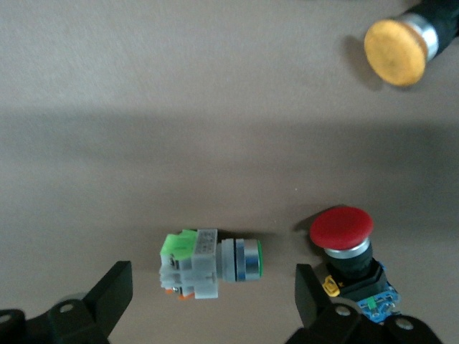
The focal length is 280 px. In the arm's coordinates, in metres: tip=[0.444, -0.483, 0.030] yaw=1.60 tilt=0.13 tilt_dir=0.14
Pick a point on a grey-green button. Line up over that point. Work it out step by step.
Grey-green button: pixel (208, 261)
Where the gripper would land: (214, 277)
Offset right in the image ≈ -0.004 m
Offset up in the image ≈ 0.010 m
Image right, in the arm's axes = (cos(yaw), sin(yaw)) = (cos(1.60), sin(1.60)) = (-0.029, 1.000)
Image up, in the arm's axes = (-sin(yaw), cos(yaw)) = (-1.000, -0.029)
Move = offset right × image right + offset up × image up = -0.004 × (-0.029, 1.000) + 0.010 × (-1.000, -0.029) = (-0.010, -0.004) m
Target = tip + move = (0.444, -0.483) + (-0.010, -0.004) = (0.434, -0.487) m
Length of the move = √((-0.010)² + (-0.004)²) = 0.011 m
Already lined up (within 0.02 m)? 0.011 < 0.02, so yes
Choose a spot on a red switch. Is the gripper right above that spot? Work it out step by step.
Red switch: pixel (344, 240)
Where the gripper would land: (214, 277)
Offset right in the image ≈ 0.080 m
Offset up in the image ≈ 0.020 m
Image right, in the arm's axes = (cos(yaw), sin(yaw)) = (cos(1.60), sin(1.60)) = (-0.029, 1.000)
Image up, in the arm's axes = (-sin(yaw), cos(yaw)) = (-1.000, -0.029)
Move = offset right × image right + offset up × image up = 0.080 × (-0.029, 1.000) + 0.020 × (-1.000, -0.029) = (-0.022, 0.079) m
Target = tip + move = (0.444, -0.483) + (-0.022, 0.079) = (0.422, -0.404) m
Length of the move = √((-0.022)² + 0.079²) = 0.082 m
Lined up (within 0.02 m)? 0.082 ≥ 0.02, so no
